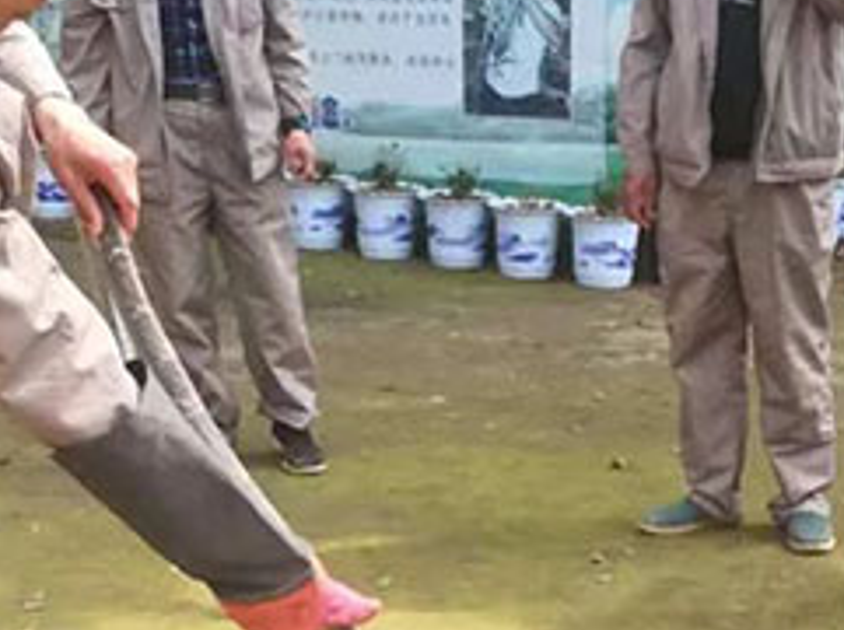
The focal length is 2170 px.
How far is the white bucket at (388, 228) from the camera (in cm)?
985.9
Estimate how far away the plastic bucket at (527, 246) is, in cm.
947.7
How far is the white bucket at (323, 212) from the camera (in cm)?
1007.0
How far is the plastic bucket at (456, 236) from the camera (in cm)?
966.4
